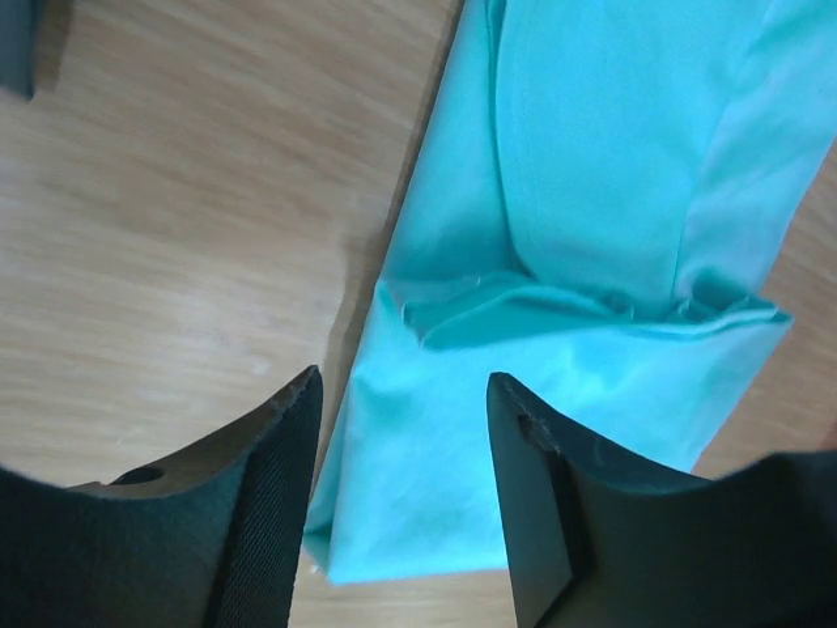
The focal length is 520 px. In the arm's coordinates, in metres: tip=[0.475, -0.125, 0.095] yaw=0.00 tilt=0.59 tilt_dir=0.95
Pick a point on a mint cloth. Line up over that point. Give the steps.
Mint cloth: at (623, 153)
Spot straight below the gripper: (343, 294)
Gap right in the image ≈ 0.124 m
Gap up in the image ≈ 0.054 m
Image right, in the arm's axes = (cos(yaw), sin(yaw)) = (cos(0.00), sin(0.00)) = (1.000, 0.000)
Image up, in the arm's axes = (-sin(yaw), cos(yaw)) = (0.000, 1.000)
Move = gap right · image right + gap up · image up = 0.124 · (1.000, 0.000) + 0.054 · (0.000, 1.000) = (0.124, 0.054) m
Goal = tip + move = (0.475, -0.125) + (0.124, 0.054) = (0.599, -0.071) m
Length of the move = √(0.124² + 0.054²) = 0.135 m
Lined up to begin with (within 0.02 m)? 0.135 ≥ 0.02, so no
